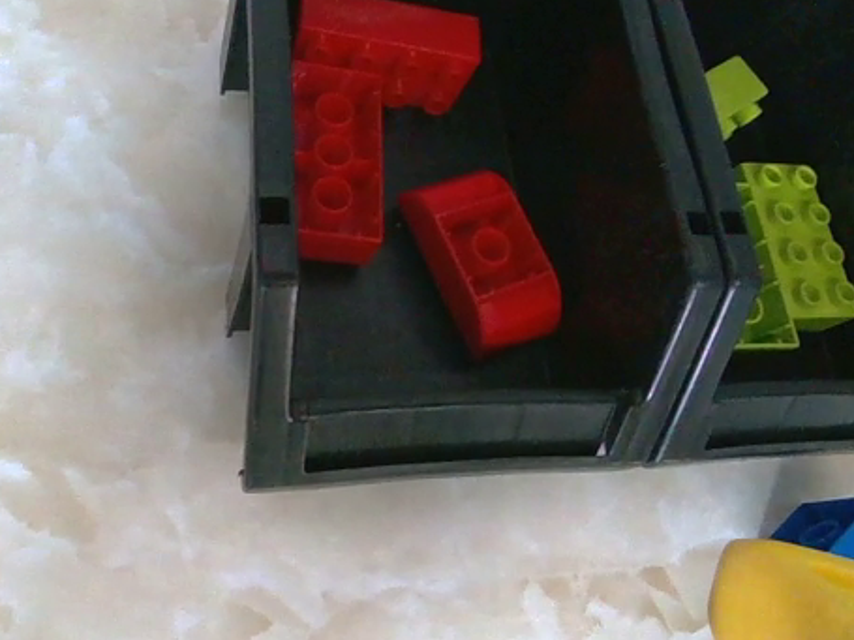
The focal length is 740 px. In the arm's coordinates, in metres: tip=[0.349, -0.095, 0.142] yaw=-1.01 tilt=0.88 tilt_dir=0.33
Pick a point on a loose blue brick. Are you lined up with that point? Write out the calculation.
Loose blue brick: at (849, 530)
Going straight down, the gripper lands at: (222, 594)
Error right in the image: about 0.188 m
Error up in the image: about 0.020 m
Image right, in the arm's axes = (cos(yaw), sin(yaw)) = (cos(-1.01), sin(-1.01)) = (0.532, -0.847)
Image up, in the arm's axes = (-sin(yaw), cos(yaw)) = (0.847, 0.532)
Move = error right * image right + error up * image up = 0.188 * (0.532, -0.847) + 0.020 * (0.847, 0.532) = (0.117, -0.149) m
New position = tip + move = (0.349, -0.095) + (0.117, -0.149) = (0.466, -0.244) m
Distance to move = sqrt(0.117^2 + (-0.149)^2) = 0.189 m
Lined up (within 0.02 m)? 0.189 >= 0.02, so no
